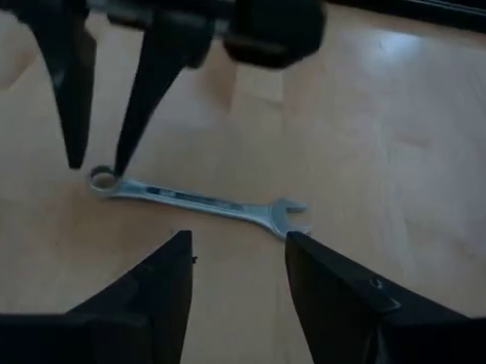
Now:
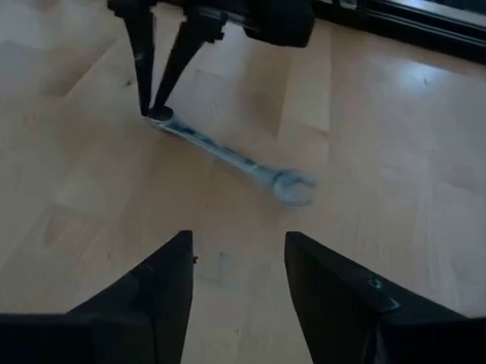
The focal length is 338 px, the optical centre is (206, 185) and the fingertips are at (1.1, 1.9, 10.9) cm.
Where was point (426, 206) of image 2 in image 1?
[380, 166]
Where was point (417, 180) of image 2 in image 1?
[371, 143]
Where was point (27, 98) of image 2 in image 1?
out of view
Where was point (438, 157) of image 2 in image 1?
[391, 119]
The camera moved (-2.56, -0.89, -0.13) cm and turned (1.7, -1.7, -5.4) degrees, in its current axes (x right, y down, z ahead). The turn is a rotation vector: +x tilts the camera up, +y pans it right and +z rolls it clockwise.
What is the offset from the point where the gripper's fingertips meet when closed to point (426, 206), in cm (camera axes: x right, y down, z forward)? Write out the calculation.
In image 1: (380, 166)
Lens distortion: small
Corrected for the turn = (380, 166) rotated by (-1.7, 1.7, 5.4) degrees = (393, 193)
Shift in x = 393 - 426 = -33 px
Pixels from centre = 393 - 206 = 187 px
Depth = (focal length * move right - pixels from centre * move ahead) / shift = (338 * (-2.56) - 187 * (-0.13)) / (-33) = (-865.28 - (-24.31)) / (-33) = -840.97 / (-33) = 25.5 cm
Right of the camera ≈ 16.8 cm
Down from the camera ≈ 1.6 cm
From the fingertips = (right, down, depth) - fingertips = (16.8, 1.6, 25.5) - (1.1, 1.9, 10.9) = (15.7, -0.3, 14.6) cm
Between the fingers? no
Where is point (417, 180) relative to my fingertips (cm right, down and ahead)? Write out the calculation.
In image 1: (371, 143)
Lens distortion: small
Corrected for the turn = (371, 143) rotated by (-1.7, 1.7, 5.4) degrees = (386, 169)
Shift in x = 386 - 417 = -31 px
Pixels from centre = 386 - 206 = 180 px
Depth = (focal length * move right - pixels from centre * move ahead) / shift = (338 * (-2.56) - 180 * (-0.13)) / (-31) = (-865.28 - (-23.4)) / (-31) = -841.88 / (-31) = 27.2 cm
Right of the camera ≈ 17.2 cm
Down from the camera ≈ -0.4 cm
From the fingertips = (right, down, depth) - fingertips = (17.2, -0.4, 27.2) - (1.1, 1.9, 10.9) = (16.1, -2.3, 16.3) cm
Between the fingers? no
